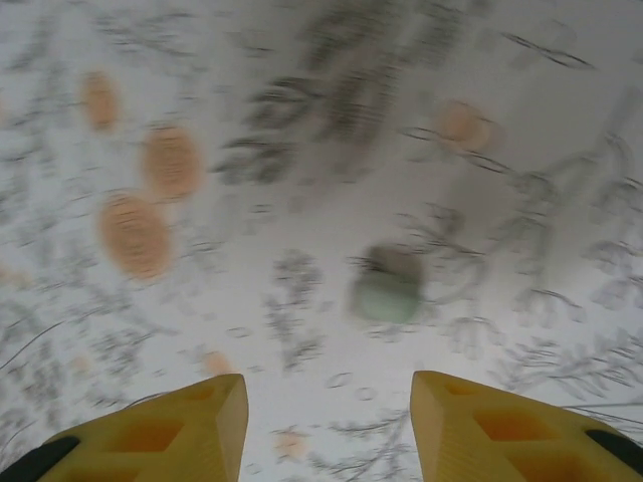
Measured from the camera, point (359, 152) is 12.3 cm away.
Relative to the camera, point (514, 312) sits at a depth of 12.0 cm.
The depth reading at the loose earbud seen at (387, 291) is 13.0 cm.
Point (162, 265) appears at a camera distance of 16.7 cm.
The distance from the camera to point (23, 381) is 23.6 cm.
